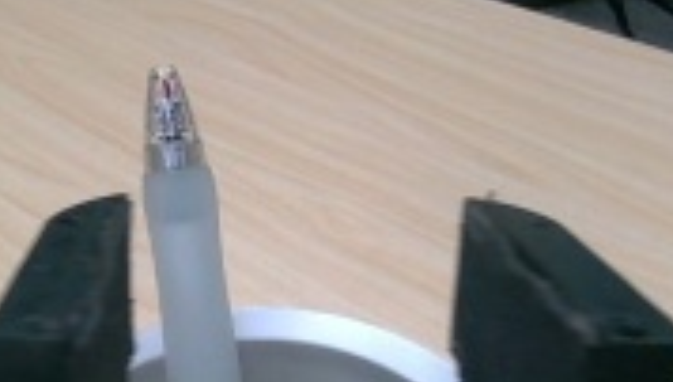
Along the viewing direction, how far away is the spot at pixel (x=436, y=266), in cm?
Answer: about 28.2 cm
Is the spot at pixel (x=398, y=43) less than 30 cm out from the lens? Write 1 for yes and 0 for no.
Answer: 0
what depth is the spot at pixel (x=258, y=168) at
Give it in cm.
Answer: about 32.4 cm
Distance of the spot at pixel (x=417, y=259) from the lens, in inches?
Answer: about 11.2 in
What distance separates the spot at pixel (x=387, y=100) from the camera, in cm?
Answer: about 36.1 cm
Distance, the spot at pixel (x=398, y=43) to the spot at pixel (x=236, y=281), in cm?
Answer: about 16.9 cm
